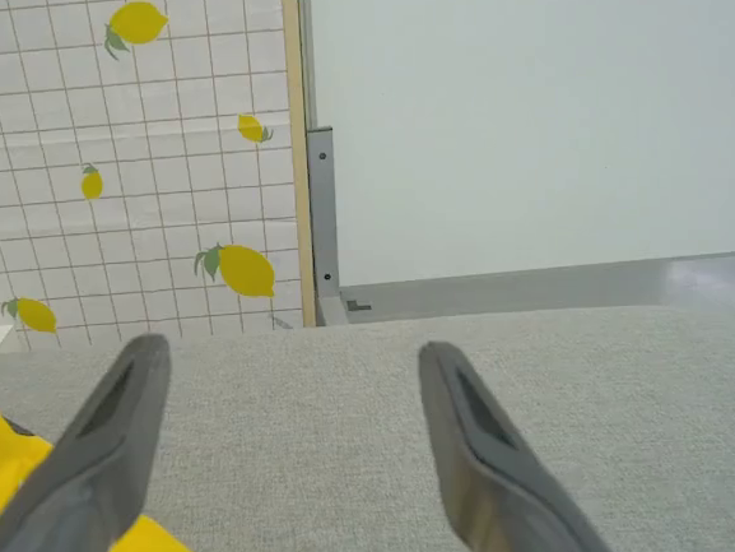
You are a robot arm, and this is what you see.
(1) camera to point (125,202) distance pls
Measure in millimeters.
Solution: 838
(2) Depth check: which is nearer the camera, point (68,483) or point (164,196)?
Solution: point (68,483)
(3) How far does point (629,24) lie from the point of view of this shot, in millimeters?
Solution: 1036
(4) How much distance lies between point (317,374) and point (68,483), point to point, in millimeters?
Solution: 309
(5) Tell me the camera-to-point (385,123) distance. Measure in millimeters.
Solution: 1035
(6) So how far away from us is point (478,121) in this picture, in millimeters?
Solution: 1060
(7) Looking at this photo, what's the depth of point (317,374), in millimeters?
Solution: 373
